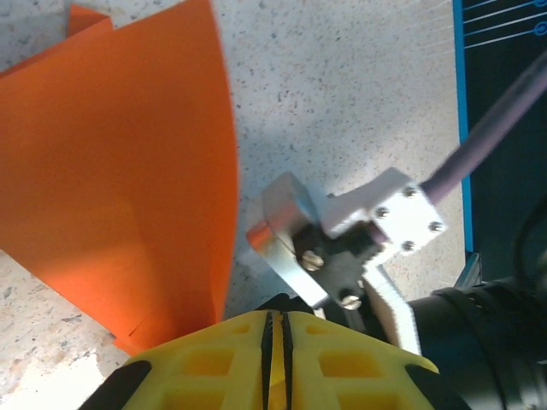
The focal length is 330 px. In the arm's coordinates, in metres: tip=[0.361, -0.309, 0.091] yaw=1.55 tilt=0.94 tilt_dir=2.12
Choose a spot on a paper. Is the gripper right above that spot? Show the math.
Paper: at (120, 171)
Where the gripper would land: (154, 283)
Gap right in the picture ≈ -0.015 m
Gap up in the picture ≈ 0.046 m
Picture right, in the arm's axes = (cos(yaw), sin(yaw)) = (cos(1.55), sin(1.55)) = (0.021, 1.000)
Picture up, in the arm's axes = (-sin(yaw), cos(yaw)) = (-1.000, 0.021)
Move = gap right × picture right + gap up × picture up = -0.015 × (0.021, 1.000) + 0.046 × (-1.000, 0.021) = (-0.046, -0.014) m
New position = tip + move = (0.361, -0.309) + (-0.046, -0.014) = (0.315, -0.323) m
Distance to move = √((-0.046)² + (-0.014)²) = 0.048 m
Lined up (within 0.02 m)? 0.048 ≥ 0.02, so no
